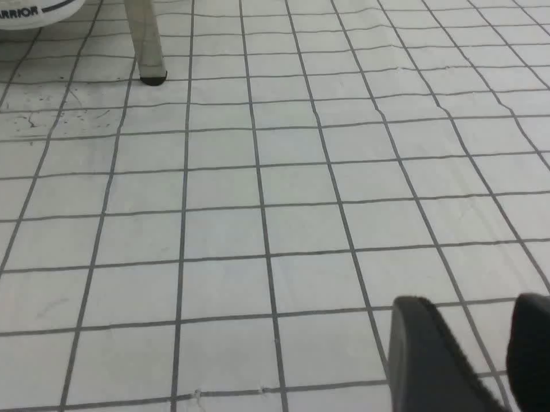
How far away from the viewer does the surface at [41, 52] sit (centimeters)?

46.1 cm

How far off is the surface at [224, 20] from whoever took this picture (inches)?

20.0 in

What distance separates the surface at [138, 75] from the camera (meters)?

0.432 m

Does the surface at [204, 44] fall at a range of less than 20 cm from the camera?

No

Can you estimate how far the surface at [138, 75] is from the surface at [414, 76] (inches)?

9.0 in

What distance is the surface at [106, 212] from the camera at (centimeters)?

31.3 cm

